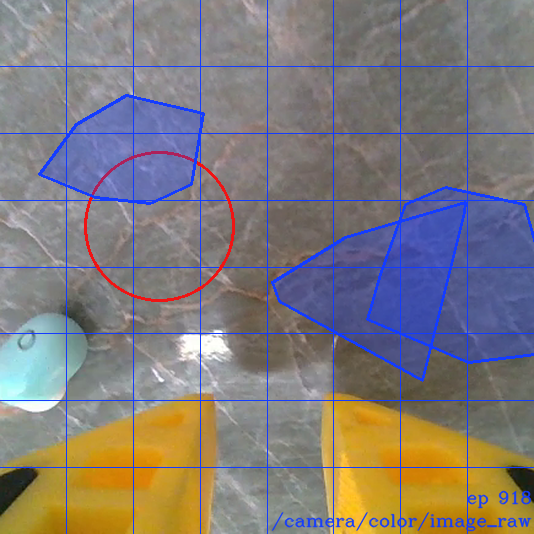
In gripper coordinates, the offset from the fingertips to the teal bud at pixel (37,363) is 5 centimeters to the left, 0 centimeters up and 1 centimeter forward.
